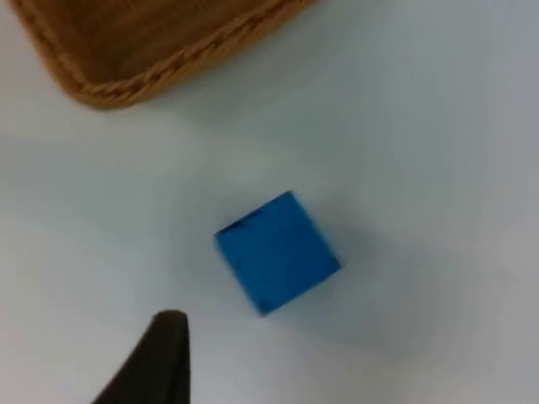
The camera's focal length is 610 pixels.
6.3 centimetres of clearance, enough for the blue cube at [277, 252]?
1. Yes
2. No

1. Yes

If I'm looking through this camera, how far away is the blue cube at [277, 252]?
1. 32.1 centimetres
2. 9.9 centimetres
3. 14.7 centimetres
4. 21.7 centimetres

1. 32.1 centimetres

